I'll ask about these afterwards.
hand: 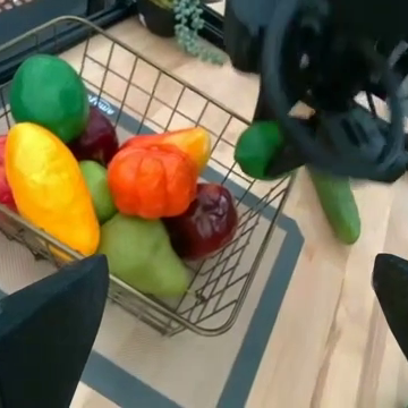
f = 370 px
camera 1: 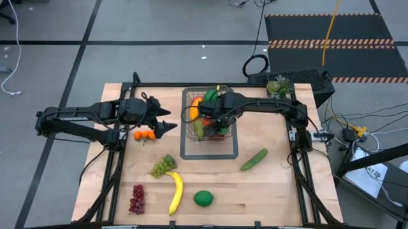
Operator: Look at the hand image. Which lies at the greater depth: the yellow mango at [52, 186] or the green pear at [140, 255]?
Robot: The green pear.
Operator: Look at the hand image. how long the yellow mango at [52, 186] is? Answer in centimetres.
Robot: 10 cm.
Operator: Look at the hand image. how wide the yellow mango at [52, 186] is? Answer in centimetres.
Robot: 5 cm.
